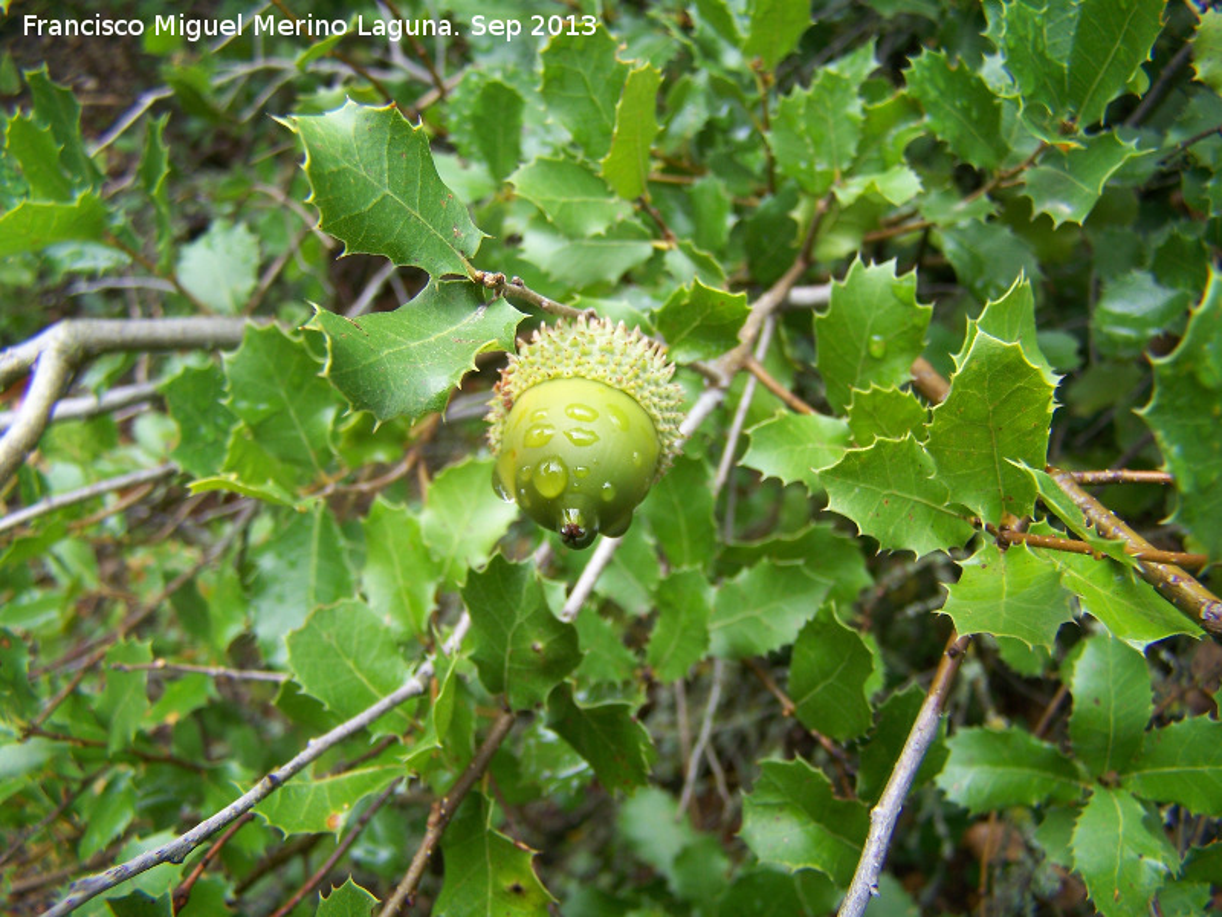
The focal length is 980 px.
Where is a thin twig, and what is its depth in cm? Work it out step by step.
Location: (1094, 552)
Edges: (986, 528), (1209, 561)
Span in the image = sqrt((1209 - 986)**2 + (561 - 528)**2) = 225 px
Actual span ~ 2.3 cm
Distance from the camera = focal length * actual span / span in the image = 980 * 2.3 / 225 = 10.0 cm
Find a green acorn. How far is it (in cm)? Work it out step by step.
Location: (582, 427)
Edges: (561, 537), (610, 323)
Span in the image = sqrt((610 - 561)**2 + (537 - 323)**2) = 220 px
Actual span ~ 2.3 cm
Distance from the camera = focal length * actual span / span in the image = 980 * 2.3 / 220 = 10.2 cm
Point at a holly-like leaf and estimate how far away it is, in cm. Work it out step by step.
Location: (414, 347)
Edges: (327, 376), (520, 312)
Span in the image = sqrt((520 - 327)**2 + (376 - 312)**2) = 203 px
Actual span ~ 2.1 cm
Distance from the camera = focal length * actual span / span in the image = 980 * 2.1 / 203 = 10.1 cm
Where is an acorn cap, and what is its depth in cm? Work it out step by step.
Location: (594, 366)
Edges: (509, 361), (682, 388)
Span in the image = sqrt((682 - 509)**2 + (388 - 361)**2) = 175 px
Actual span ~ 2.0 cm
Distance from the camera = focal length * actual span / span in the image = 980 * 2.0 / 175 = 11.2 cm
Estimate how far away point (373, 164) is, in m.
0.103
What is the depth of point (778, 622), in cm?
15.0
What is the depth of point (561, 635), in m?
0.125
